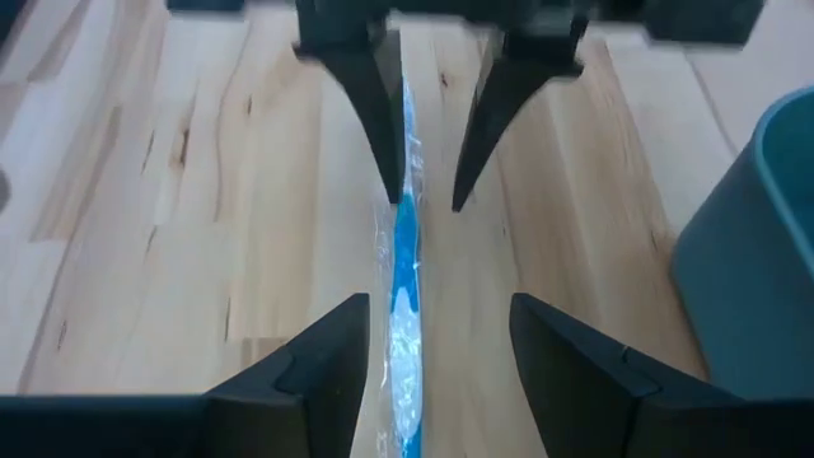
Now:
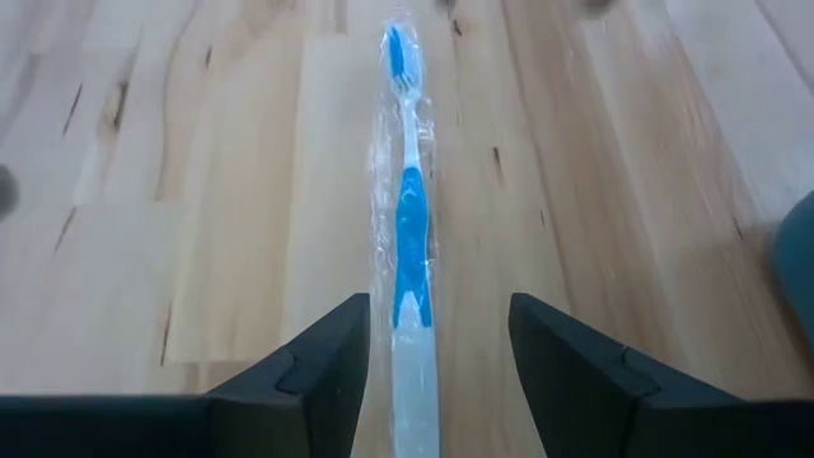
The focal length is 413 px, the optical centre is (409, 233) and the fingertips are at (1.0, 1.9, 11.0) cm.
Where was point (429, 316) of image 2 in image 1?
[417, 306]
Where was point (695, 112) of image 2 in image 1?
[628, 149]
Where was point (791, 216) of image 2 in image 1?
[683, 230]
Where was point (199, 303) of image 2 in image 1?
[250, 296]
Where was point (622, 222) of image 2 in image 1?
[565, 234]
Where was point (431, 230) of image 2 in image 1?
[420, 242]
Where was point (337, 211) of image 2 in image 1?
[349, 228]
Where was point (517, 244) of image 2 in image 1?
[484, 252]
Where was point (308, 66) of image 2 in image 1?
[325, 113]
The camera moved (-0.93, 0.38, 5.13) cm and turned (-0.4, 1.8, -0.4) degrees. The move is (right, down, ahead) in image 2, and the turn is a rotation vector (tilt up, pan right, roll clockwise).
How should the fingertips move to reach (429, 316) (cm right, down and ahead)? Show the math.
Same point in image 1: (417, 306)
Lens distortion: small
Corrected for the turn = (417, 306) rotated by (0.4, -1.8, 0.4) degrees = (404, 303)
Shift in x = 404 - 429 = -25 px
Pixels from centre = 404 - 409 = -5 px
Depth = (focal length × move right - pixels from centre × move ahead) / shift = (413 × (-0.93) - (-5) × 5.13) / (-25) = (-384.09 - (-25.65)) / (-25) = -358.44 / (-25) = 14.3 cm
Right of the camera = (x - centre x) × depth / focal length = (429 - 409) × 14.3 / 413 = 0.7 cm
Down from the camera = (y - centre y) × depth / focal length = (316 - 233) × 14.3 / 413 = 2.9 cm
From the fingertips = (right, down, depth) - fingertips = (0.7, 2.9, 14.3) - (1.0, 1.9, 11.0) = (-0.3, 1.0, 3.3) cm
Would closing now pinch that exact spot? no
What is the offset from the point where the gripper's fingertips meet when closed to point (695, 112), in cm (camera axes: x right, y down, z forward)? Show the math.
Same point in image 1: (628, 149)
Lens distortion: small
Corrected for the turn = (628, 149) rotated by (0.4, -1.8, 0.4) degrees = (613, 149)
Shift in x = 613 - 695 = -82 px
Pixels from centre = 613 - 409 = 204 px
Depth = (focal length × move right - pixels from centre × move ahead) / shift = (413 × (-0.93) - 204 × 5.13) / (-82) = (-384.09 - 1046.52) / (-82) = -1430.61 / (-82) = 17.4 cm
Right of the camera ≈ 12.2 cm
Down from the camera ≈ -5.1 cm
From the fingertips = (right, down, depth) - fingertips = (12.2, -5.1, 17.4) - (1.0, 1.9, 11.0) = (11.2, -7.0, 6.4) cm
Would closing now pinch that exact spot? no
